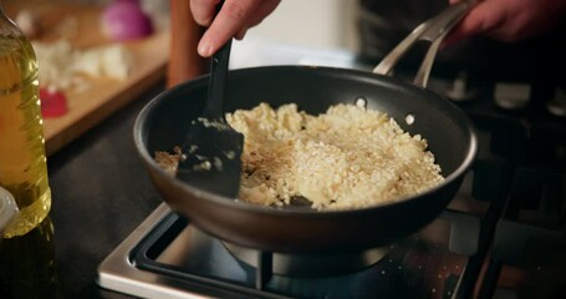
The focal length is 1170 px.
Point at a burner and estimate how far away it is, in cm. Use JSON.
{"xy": [309, 261], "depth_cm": 98.3}
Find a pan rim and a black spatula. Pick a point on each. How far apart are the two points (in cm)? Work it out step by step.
Pan rim: pixel (305, 212), depth ≈ 86.4 cm
Black spatula: pixel (213, 140), depth ≈ 100.0 cm
Gap in the image plane ≈ 9.4 cm
Depth gap = 100.0 - 86.4 = 13.6 cm
Total distance = √(gap in the image plane² + depth gap²) = √(9.4² + 13.6²) = 16.5 cm
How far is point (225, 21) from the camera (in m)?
1.04
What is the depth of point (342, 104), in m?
1.12
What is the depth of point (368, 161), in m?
1.02
